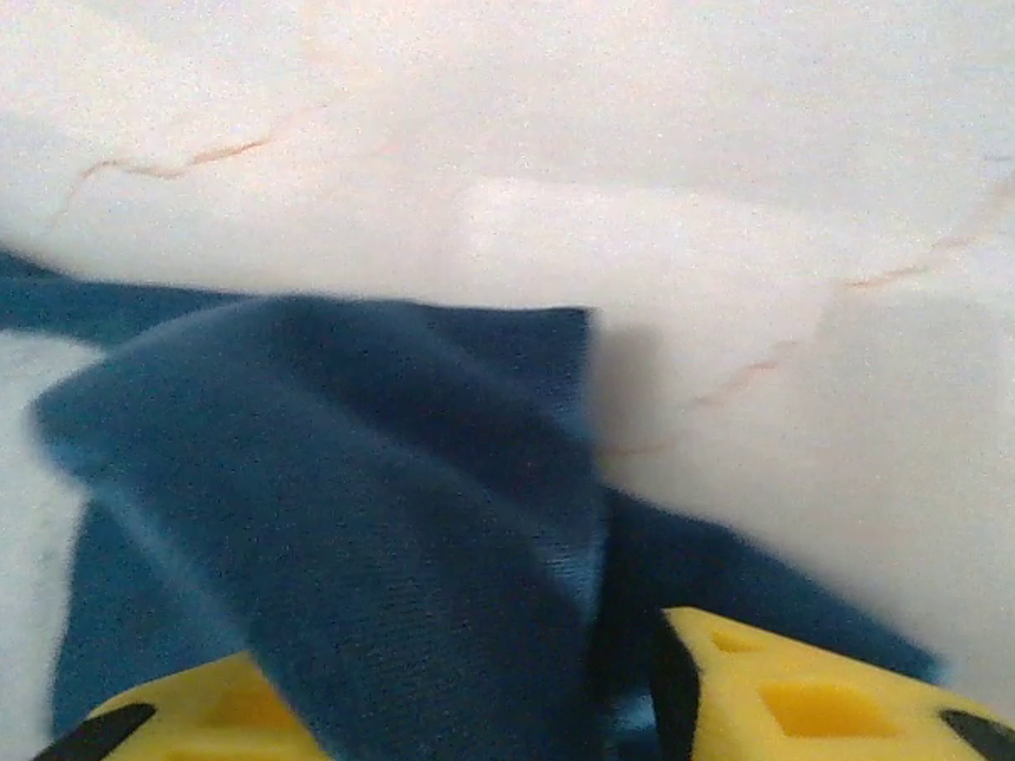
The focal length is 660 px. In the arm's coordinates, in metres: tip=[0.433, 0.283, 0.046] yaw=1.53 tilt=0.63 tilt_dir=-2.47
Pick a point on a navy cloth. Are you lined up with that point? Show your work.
Navy cloth: pixel (453, 520)
Where the gripper would land if it went straight down: (543, 637)
Offset right in the image ~ -0.005 m
Offset up in the image ~ 0.020 m
Image right, in the arm's axes = (cos(yaw), sin(yaw)) = (cos(1.53), sin(1.53)) = (0.041, 0.999)
Image up, in the arm's axes = (-sin(yaw), cos(yaw)) = (-0.999, 0.041)
Move = offset right * image right + offset up * image up = -0.005 * (0.041, 0.999) + 0.020 * (-0.999, 0.041) = (-0.020, -0.004) m
Goal = tip + move = (0.433, 0.283) + (-0.020, -0.004) = (0.413, 0.279) m
Distance to move = sqrt((-0.020)**2 + (-0.004)**2) = 0.02040 m
Lined up (within 0.02 m)? 0.02040 >= 0.02, so no
